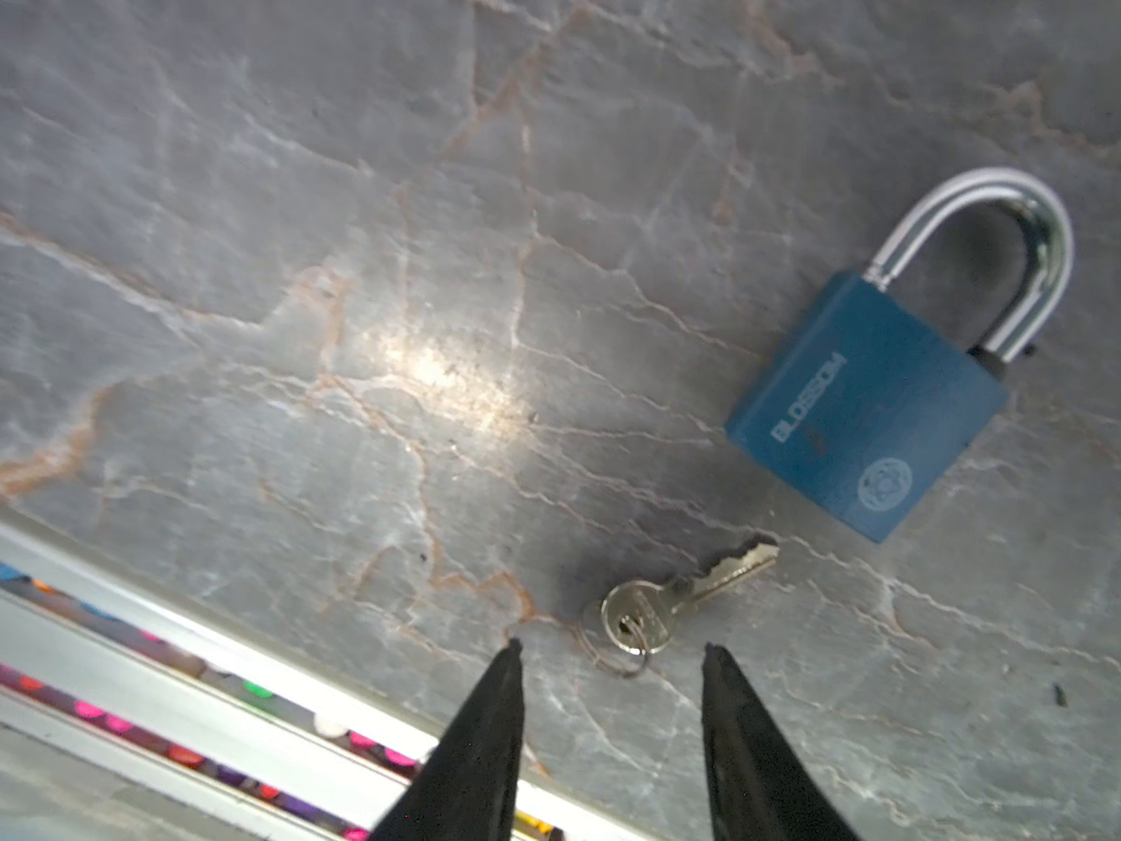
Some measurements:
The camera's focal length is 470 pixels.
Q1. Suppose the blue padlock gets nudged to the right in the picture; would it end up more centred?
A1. no

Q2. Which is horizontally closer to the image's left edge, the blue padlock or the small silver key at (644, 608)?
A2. the small silver key

